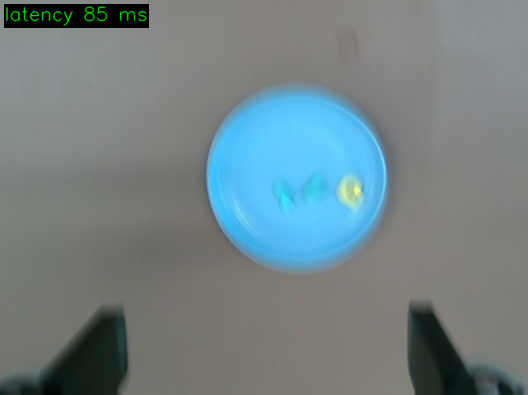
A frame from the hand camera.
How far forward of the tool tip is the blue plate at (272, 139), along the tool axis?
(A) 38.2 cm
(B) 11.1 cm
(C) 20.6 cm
A
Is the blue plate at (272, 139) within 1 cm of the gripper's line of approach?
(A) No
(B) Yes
A
